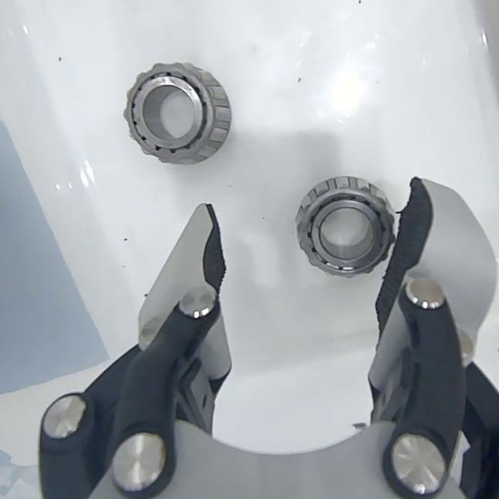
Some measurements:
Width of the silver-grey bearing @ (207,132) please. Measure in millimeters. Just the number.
38
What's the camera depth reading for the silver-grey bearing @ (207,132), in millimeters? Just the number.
137
